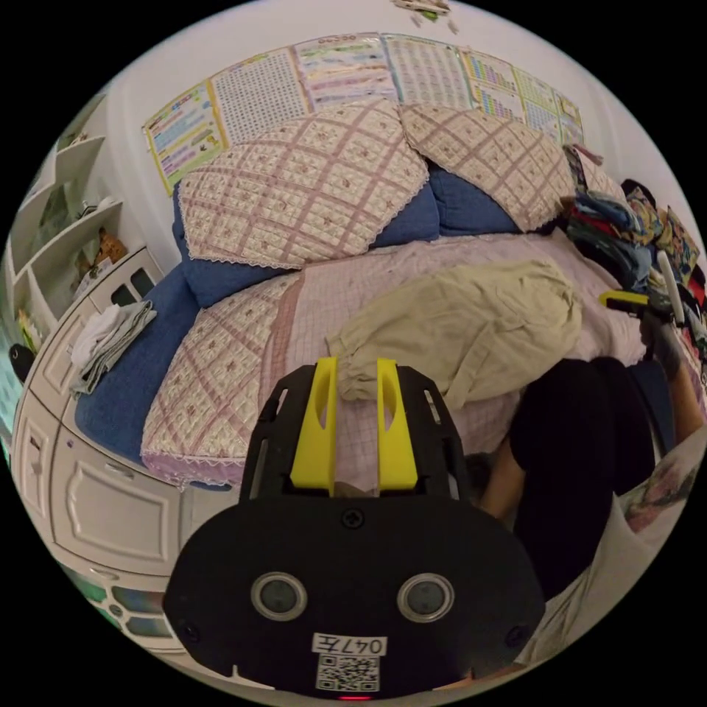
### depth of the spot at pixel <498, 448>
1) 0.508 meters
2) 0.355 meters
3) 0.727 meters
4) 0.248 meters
1

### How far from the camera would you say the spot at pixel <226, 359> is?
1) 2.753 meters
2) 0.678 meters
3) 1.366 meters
2

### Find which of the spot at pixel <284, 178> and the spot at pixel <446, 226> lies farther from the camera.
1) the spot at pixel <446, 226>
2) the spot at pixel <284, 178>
1

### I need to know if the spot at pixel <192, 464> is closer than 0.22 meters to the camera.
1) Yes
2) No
2

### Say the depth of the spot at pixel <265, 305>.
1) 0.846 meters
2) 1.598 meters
1

